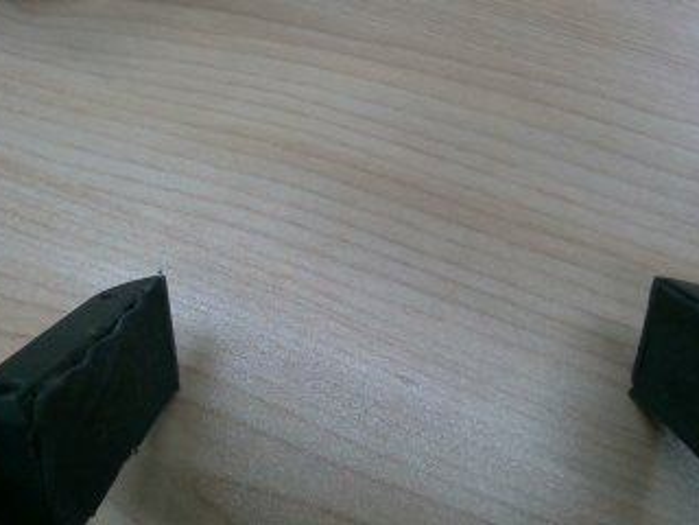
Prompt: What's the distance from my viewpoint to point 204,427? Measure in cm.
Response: roughly 9.3 cm

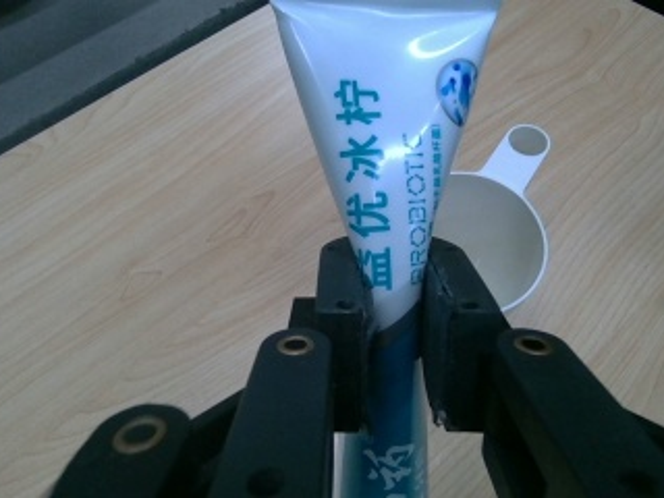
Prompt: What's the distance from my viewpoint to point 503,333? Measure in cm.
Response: roughly 7.4 cm

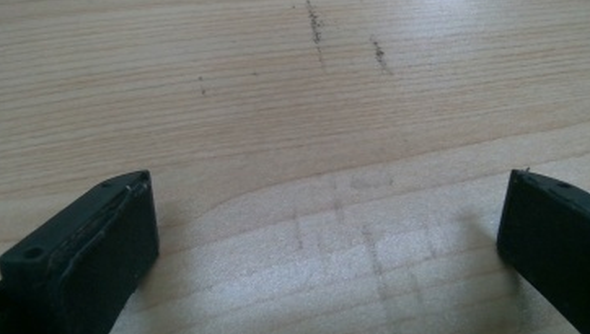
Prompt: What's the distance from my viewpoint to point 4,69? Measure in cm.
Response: roughly 12.7 cm

